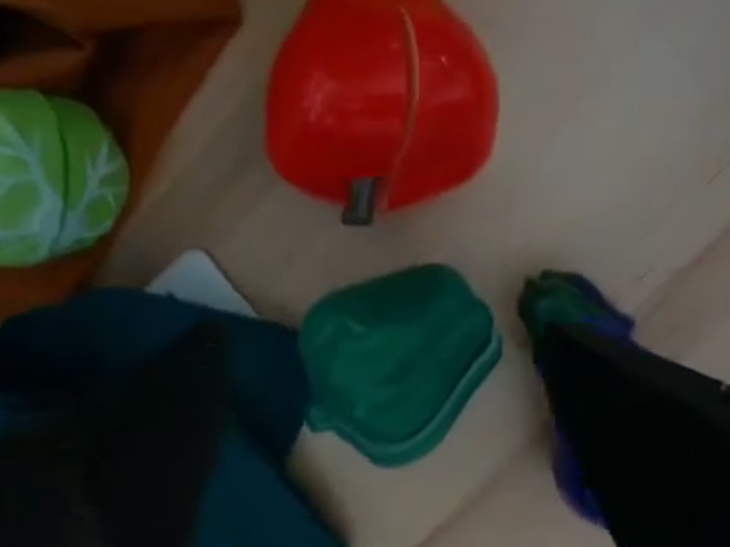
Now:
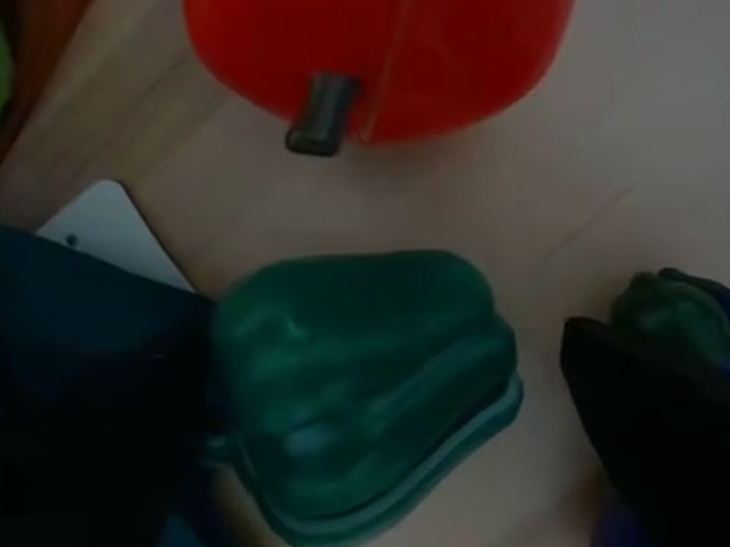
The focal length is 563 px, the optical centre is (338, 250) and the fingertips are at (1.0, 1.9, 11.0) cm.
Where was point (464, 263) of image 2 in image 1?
[451, 270]
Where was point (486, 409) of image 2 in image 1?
[479, 357]
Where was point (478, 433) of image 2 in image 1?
[477, 375]
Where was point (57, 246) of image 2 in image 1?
[169, 299]
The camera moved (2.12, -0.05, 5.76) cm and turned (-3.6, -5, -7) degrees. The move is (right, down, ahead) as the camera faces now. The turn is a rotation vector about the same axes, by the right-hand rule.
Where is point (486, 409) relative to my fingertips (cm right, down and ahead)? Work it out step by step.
In image 1: (479, 357)
Lens distortion: small
Corrected for the turn = (479, 357) rotated by (3.6, 5, 7) degrees = (518, 343)
Disparity in y = 343 − 409 = -66 px
Pixels from centre = 343 − 250 = 93 px
Depth = (focal length × move down − pixels from centre × move ahead) / disparity = (563 × (-0.05) − 93 × 5.76) / (-66) = (-28.15 − 535.68) / (-66) = -563.83 / (-66) = 8.5 cm
Right of the camera = (x − centre x) × depth / focal length = (486 − 338) × 8.5 / 563 = 2.2 cm
Down from the camera = (y − centre y) × depth / focal length = (409 − 250) × 8.5 / 563 = 2.4 cm
From the fingertips = (right, down, depth) − fingertips = (2.2, 2.4, 8.5) − (1.0, 1.9, 11.0) = (1.2, 0.5, -2.5) cm
Between the fingers? yes
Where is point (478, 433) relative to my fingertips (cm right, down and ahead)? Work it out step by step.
In image 1: (477, 375)
Lens distortion: small
Corrected for the turn = (477, 375) rotated by (3.6, 5, 7) degrees = (514, 360)
Disparity in y = 360 − 433 = -73 px
Pixels from centre = 360 − 250 = 110 px
Depth = (focal length × move down − pixels from centre × move ahead) / disparity = (563 × (-0.05) − 110 × 5.76) / (-73) = (-28.15 − 633.6) / (-73) = -661.75 / (-73) = 9.1 cm
Right of the camera = (x − centre x) × depth / focal length = (478 − 338) × 9.1 / 563 = 2.3 cm
Down from the camera = (y − centre y) × depth / focal length = (433 − 250) × 9.1 / 563 = 3.0 cm
From the fingertips = (right, down, depth) − fingertips = (2.3, 3.0, 9.1) − (1.0, 1.9, 11.0) = (1.3, 1.1, -1.9) cm
Between the fingers? yes
